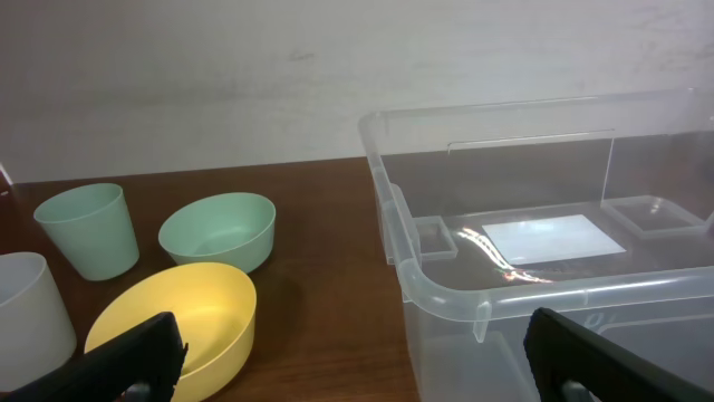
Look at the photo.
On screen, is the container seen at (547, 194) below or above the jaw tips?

above

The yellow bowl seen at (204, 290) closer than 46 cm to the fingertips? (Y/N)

Y

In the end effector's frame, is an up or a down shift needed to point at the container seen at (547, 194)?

down

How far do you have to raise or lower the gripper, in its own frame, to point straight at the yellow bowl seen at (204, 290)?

down: 13.7 cm

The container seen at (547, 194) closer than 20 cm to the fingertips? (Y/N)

N

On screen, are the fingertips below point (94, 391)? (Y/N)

N

